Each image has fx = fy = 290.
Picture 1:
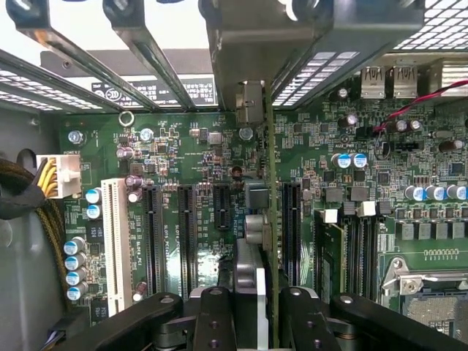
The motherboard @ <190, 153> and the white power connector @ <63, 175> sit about 7 cm from each other.
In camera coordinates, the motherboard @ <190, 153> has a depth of 17 cm.
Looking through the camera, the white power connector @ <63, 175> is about 15 cm away.
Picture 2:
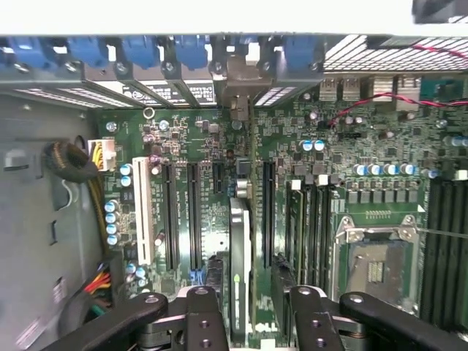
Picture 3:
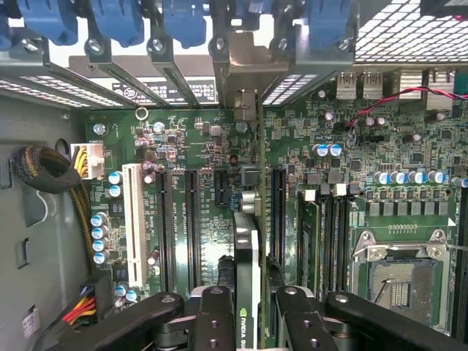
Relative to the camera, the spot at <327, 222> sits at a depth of 21 cm.
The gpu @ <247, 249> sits 12 cm from the camera.
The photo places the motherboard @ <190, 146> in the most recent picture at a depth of 20 cm.
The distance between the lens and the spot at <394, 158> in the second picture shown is 24 cm.
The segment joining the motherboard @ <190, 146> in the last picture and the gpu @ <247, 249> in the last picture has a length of 11 cm.
